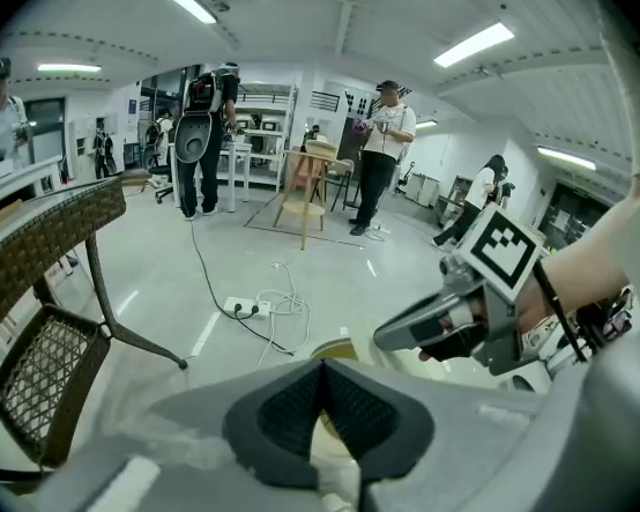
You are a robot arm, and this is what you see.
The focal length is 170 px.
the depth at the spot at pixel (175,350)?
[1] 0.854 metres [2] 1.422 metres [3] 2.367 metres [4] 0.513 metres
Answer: 4
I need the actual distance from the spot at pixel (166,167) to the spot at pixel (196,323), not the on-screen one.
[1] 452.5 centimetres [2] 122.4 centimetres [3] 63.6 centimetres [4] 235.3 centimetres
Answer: 4
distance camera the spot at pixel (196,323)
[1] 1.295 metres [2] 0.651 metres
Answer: 2
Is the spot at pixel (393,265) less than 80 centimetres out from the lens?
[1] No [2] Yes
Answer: 1
